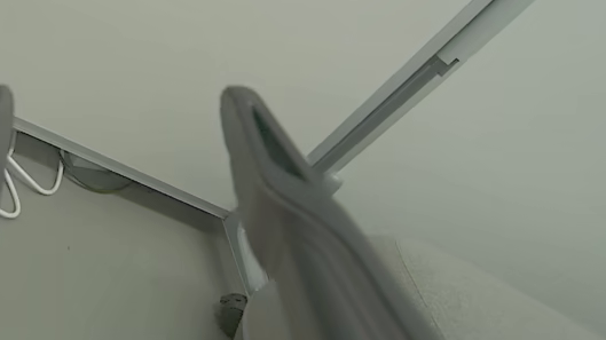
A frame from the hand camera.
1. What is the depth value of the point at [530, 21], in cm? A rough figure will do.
The depth is 89 cm.
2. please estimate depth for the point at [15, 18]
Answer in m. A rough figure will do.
Somewhere near 0.63 m.
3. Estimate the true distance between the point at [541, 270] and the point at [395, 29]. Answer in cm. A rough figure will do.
Best guess: 73 cm.
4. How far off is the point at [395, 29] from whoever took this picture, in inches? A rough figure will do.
Somewhere near 33 in.
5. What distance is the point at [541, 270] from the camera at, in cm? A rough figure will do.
136 cm, roughly.
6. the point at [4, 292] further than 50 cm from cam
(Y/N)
Y
